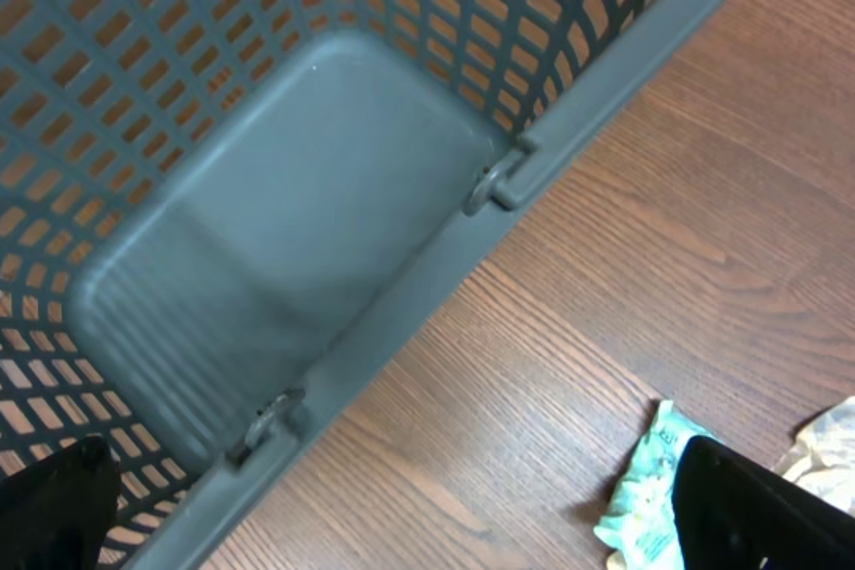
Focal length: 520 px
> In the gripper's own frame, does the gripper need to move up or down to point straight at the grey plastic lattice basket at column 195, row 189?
down
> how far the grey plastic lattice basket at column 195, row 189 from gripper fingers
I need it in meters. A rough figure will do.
0.41
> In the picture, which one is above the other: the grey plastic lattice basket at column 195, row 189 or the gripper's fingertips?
the grey plastic lattice basket at column 195, row 189
